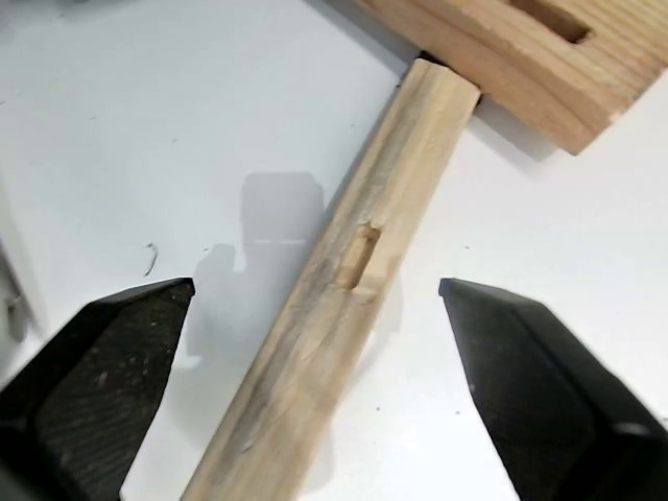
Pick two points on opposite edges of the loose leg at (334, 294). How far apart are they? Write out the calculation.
Actual size ≈ 3.9 cm
Edges: (299, 276), (377, 316)
Apparent size = √((377 - 299)² + (316 - 276)²) = 88 px
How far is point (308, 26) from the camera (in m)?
0.179
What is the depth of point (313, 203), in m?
0.165
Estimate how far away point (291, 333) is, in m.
0.129
